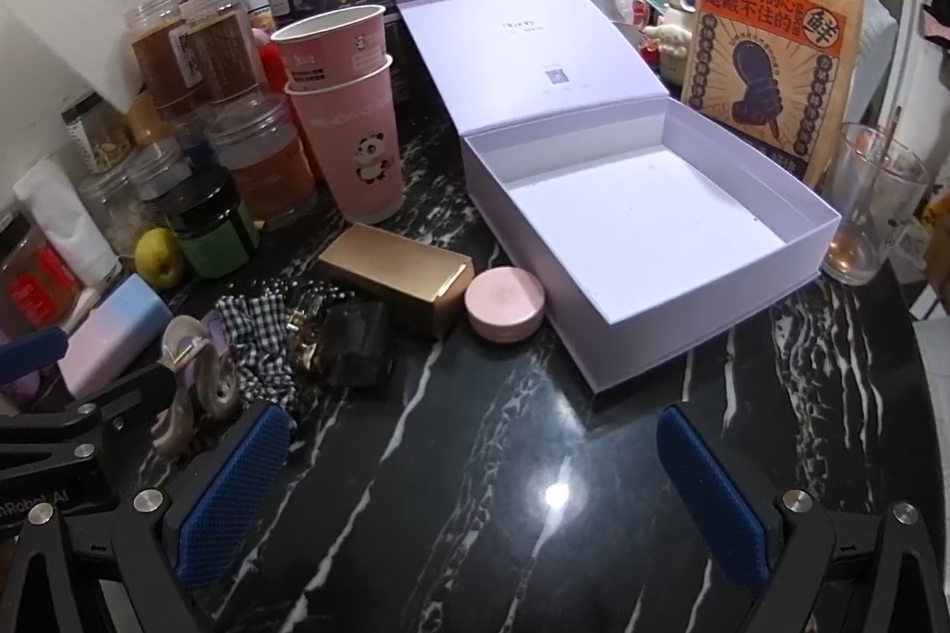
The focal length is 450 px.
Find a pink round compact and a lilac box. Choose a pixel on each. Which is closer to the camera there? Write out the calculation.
Pink round compact: pixel (504, 297), depth ~ 27.7 cm
Lilac box: pixel (657, 232), depth ~ 33.3 cm
Comparison: 27.7 < 33.3
Closer to the camera: pink round compact
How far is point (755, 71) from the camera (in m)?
0.311
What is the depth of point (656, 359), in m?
0.245
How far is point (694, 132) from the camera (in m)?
0.379
